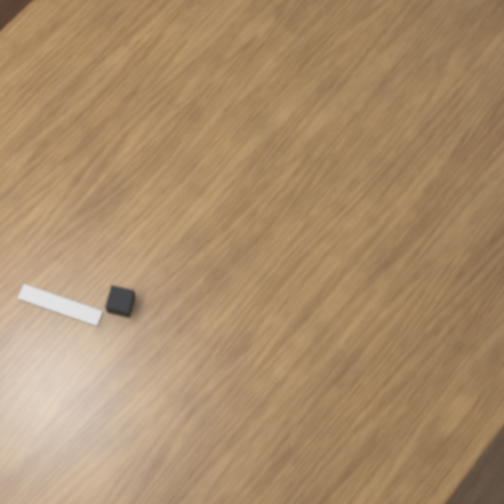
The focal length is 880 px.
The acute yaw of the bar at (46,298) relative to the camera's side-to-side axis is 18°.
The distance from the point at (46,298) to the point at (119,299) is 0.078 m.
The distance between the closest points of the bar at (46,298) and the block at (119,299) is 0.004 m.
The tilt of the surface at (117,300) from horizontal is 1°.
